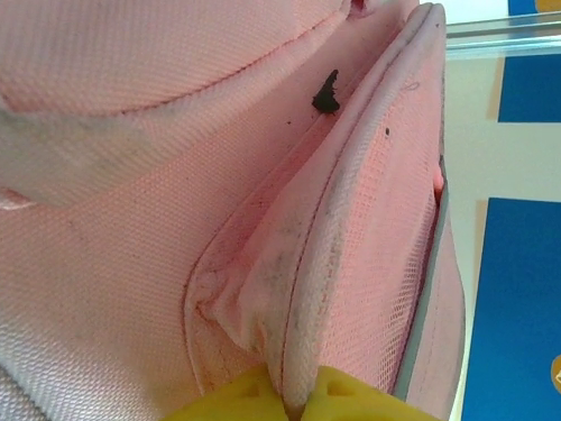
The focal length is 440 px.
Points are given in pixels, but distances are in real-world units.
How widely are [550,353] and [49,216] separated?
666 mm

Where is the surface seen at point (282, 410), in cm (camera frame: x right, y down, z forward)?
(0.0, 3.3, 7.1)

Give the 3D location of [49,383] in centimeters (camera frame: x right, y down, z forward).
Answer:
(-4.2, 3.2, 8.0)

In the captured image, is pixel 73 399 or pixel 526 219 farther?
pixel 526 219

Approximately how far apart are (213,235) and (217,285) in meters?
0.013

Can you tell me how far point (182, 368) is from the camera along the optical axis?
0.106 m

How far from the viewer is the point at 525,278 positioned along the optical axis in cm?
59.6

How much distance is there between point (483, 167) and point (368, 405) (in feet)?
2.096

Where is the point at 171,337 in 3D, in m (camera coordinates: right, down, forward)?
(-0.026, 0.030, 0.103)

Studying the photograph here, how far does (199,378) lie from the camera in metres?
0.108

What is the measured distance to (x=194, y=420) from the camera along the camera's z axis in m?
0.069

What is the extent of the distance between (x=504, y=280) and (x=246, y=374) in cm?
61.8

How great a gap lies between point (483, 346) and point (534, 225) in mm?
185

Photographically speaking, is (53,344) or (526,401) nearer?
(53,344)

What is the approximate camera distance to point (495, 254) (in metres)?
0.617

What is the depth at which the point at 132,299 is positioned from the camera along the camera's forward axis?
0.311ft

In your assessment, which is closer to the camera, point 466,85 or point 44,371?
point 44,371

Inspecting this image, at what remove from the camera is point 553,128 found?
1.976 feet

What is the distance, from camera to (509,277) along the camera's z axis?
1.986 feet

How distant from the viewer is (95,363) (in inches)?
3.47

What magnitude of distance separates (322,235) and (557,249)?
2.030ft
